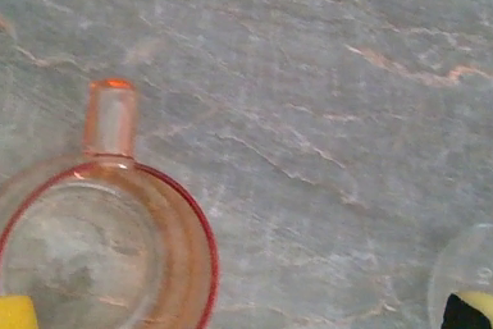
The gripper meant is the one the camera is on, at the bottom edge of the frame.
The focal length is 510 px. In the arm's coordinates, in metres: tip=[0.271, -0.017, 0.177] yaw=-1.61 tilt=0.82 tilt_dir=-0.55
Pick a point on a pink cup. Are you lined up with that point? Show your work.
Pink cup: at (92, 273)
Going straight down, the gripper lands at: (81, 282)
Offset right in the image: about 0.006 m
Offset up in the image: about 0.004 m
Image right, in the arm's axes = (cos(yaw), sin(yaw)) = (cos(-1.61), sin(-1.61)) = (-0.039, -0.999)
Image up, in the arm's axes = (-sin(yaw), cos(yaw)) = (0.999, -0.039)
Move = offset right * image right + offset up * image up = 0.006 * (-0.039, -0.999) + 0.004 * (0.999, -0.039) = (0.004, -0.006) m
New position = tip + move = (0.271, -0.017) + (0.004, -0.006) = (0.275, -0.023) m
Length of the move = sqrt(0.004^2 + (-0.006)^2) = 0.007 m
Lined up (within 0.02 m)? 0.007 < 0.02, so yes
